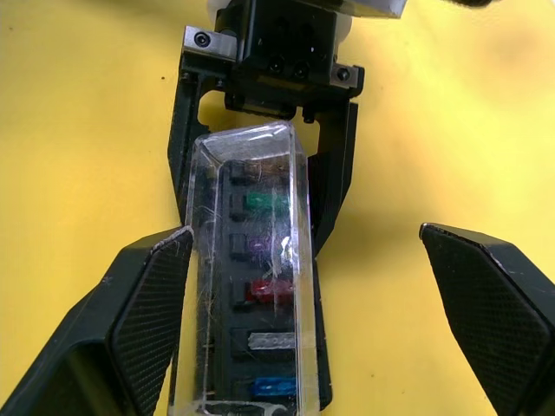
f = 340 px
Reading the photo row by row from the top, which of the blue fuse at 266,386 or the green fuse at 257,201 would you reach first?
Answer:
the green fuse
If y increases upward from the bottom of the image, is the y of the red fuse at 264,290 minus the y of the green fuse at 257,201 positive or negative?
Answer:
negative
